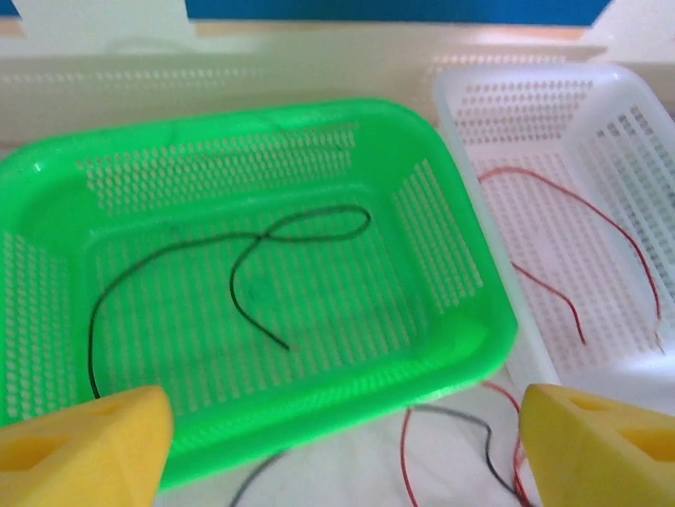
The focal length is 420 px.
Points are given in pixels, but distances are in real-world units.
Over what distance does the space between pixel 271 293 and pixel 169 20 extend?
0.821 ft

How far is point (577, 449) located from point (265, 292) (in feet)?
1.106

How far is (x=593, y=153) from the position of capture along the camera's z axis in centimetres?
50.1

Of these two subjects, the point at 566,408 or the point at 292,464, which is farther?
the point at 292,464

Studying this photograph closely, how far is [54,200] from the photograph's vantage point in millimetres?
331

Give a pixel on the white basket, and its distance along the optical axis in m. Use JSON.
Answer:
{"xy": [633, 117], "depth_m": 0.459}

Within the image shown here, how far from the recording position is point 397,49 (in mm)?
422

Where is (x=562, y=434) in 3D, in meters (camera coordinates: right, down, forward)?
(0.042, 0.034, 0.077)

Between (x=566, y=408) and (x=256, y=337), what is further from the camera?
(x=256, y=337)

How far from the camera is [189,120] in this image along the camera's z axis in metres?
0.342

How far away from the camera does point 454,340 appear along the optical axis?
1.197ft

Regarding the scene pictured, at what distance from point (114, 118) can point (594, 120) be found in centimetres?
54.3

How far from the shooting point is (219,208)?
411 millimetres

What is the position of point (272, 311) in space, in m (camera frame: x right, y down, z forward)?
(-0.061, 0.054, 0.385)

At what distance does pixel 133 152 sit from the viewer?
0.336 metres

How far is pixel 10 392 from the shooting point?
257 mm

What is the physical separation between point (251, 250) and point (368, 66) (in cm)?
22.8

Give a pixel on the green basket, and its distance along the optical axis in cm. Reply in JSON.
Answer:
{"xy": [495, 318], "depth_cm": 32.3}

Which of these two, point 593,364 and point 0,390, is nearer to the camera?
point 0,390
